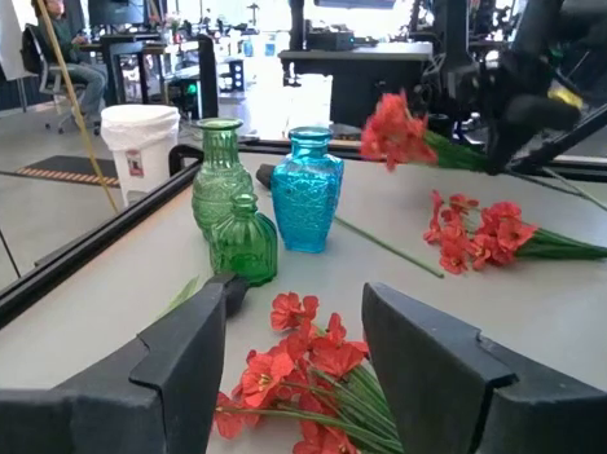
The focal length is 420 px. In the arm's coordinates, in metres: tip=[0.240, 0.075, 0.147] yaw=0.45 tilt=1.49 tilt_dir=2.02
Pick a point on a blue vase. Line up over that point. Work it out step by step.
Blue vase: pixel (308, 173)
Going straight down, the gripper lands: below the image
Error right in the image: about 0.041 m
Error up in the image: about 0.317 m
Image right, in the arm's axes = (cos(yaw), sin(yaw)) = (cos(0.45), sin(0.45)) = (0.900, 0.435)
Image up, in the arm's axes = (-sin(yaw), cos(yaw)) = (-0.435, 0.900)
Move = error right * image right + error up * image up = 0.041 * (0.900, 0.435) + 0.317 * (-0.435, 0.900) = (-0.101, 0.303) m
Goal = tip + move = (0.240, 0.075) + (-0.101, 0.303) = (0.139, 0.378) m
Distance to move = sqrt((-0.101)^2 + 0.303^2) = 0.319 m
Lined up before the move (within 0.02 m)? 0.319 >= 0.02, so no
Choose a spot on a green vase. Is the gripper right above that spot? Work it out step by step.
Green vase: pixel (245, 238)
Going straight down, the gripper lands: below the image
Error right in the image: about -0.023 m
Error up in the image: about 0.265 m
Image right, in the arm's axes = (cos(yaw), sin(yaw)) = (cos(0.45), sin(0.45)) = (0.900, 0.435)
Image up, in the arm's axes = (-sin(yaw), cos(yaw)) = (-0.435, 0.900)
Move = error right * image right + error up * image up = -0.023 * (0.900, 0.435) + 0.265 * (-0.435, 0.900) = (-0.136, 0.228) m
Goal = tip + move = (0.240, 0.075) + (-0.136, 0.228) = (0.104, 0.303) m
Distance to move = sqrt((-0.136)^2 + 0.228^2) = 0.265 m
Lined up (within 0.02 m)? 0.265 >= 0.02, so no
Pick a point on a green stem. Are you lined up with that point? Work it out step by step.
Green stem: pixel (351, 227)
Going straight down, the gripper lands: below the image
Error right in the image: about 0.103 m
Error up in the image: about 0.380 m
Image right, in the arm's axes = (cos(yaw), sin(yaw)) = (cos(0.45), sin(0.45)) = (0.900, 0.435)
Image up, in the arm's axes = (-sin(yaw), cos(yaw)) = (-0.435, 0.900)
Move = error right * image right + error up * image up = 0.103 * (0.900, 0.435) + 0.380 * (-0.435, 0.900) = (-0.073, 0.387) m
Goal = tip + move = (0.240, 0.075) + (-0.073, 0.387) = (0.167, 0.462) m
Distance to move = sqrt((-0.073)^2 + 0.387^2) = 0.394 m
Lined up (within 0.02 m)? 0.394 >= 0.02, so no
